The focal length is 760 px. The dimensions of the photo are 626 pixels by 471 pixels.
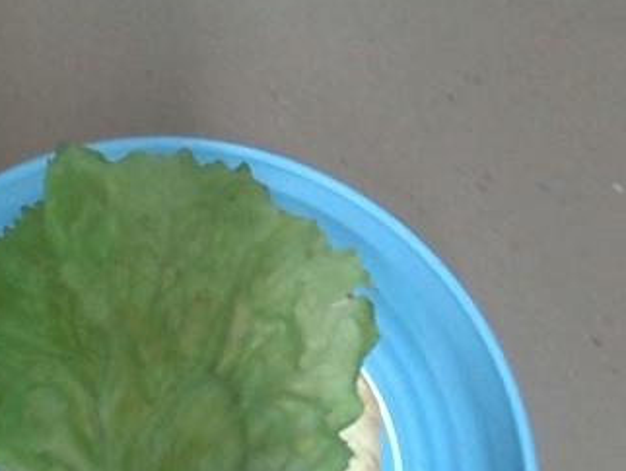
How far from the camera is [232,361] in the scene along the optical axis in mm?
154

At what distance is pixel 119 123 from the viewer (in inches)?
8.82

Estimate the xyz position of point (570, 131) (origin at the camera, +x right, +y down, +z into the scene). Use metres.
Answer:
(0.077, -0.031, 0.249)

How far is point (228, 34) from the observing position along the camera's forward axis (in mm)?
235

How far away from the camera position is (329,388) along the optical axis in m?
0.16

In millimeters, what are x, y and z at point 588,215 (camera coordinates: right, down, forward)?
(82, -5, 246)

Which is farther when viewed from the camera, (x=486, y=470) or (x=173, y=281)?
(x=486, y=470)

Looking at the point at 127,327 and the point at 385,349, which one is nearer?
the point at 127,327

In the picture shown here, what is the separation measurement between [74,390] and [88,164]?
1.99 inches

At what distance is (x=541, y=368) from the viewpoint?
23.5 centimetres

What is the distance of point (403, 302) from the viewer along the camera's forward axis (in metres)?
0.21

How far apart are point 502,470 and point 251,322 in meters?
0.09

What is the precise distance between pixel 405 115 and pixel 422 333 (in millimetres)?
69

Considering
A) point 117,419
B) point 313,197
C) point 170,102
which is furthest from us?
point 170,102

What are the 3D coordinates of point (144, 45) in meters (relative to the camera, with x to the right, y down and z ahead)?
(-0.051, -0.057, 0.230)

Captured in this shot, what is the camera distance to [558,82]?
25.1cm

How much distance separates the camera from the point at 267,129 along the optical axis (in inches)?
9.13

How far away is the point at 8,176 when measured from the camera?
189mm

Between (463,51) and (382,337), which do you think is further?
(463,51)

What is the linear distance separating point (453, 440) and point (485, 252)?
0.06 metres

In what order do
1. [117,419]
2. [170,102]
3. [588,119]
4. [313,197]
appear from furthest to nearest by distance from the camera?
[588,119]
[170,102]
[313,197]
[117,419]

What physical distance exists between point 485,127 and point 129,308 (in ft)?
0.44
